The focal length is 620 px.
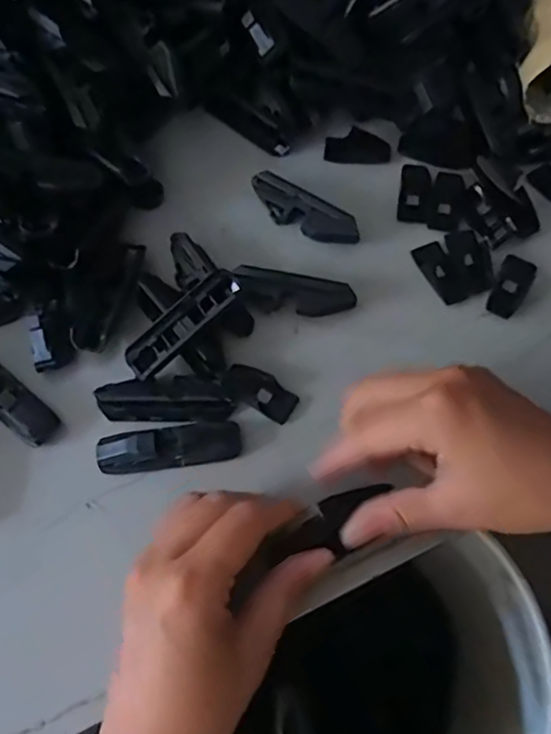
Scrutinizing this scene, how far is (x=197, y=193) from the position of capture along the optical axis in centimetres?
39.0

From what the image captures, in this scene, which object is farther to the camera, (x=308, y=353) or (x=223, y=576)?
(x=308, y=353)

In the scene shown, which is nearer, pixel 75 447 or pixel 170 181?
pixel 75 447

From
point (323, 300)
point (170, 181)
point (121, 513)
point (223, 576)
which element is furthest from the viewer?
point (170, 181)

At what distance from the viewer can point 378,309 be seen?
356 millimetres

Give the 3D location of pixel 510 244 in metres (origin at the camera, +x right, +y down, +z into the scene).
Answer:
(0.140, -0.073, 0.369)

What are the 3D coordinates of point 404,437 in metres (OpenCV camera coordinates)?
(0.055, 0.030, 0.267)

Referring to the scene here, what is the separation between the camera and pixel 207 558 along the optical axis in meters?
0.247

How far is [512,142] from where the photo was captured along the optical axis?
0.380 m

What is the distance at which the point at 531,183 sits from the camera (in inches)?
15.31

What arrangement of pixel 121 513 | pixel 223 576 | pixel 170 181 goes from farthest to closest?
1. pixel 170 181
2. pixel 121 513
3. pixel 223 576

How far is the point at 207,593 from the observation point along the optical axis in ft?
0.795

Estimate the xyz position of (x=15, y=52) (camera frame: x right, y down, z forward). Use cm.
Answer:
(-14.3, -17.3, 33.5)

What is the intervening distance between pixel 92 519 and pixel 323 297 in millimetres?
172

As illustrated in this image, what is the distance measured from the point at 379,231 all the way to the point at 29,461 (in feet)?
0.788

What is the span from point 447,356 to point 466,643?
1.568ft

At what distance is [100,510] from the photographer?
0.318 m

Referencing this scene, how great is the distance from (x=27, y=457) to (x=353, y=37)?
32.2 cm

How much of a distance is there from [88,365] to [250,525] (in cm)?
14.7

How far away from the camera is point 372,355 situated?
1.135 ft

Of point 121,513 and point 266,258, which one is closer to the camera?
point 121,513

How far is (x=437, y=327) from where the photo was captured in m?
0.347

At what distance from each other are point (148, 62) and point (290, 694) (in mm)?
567
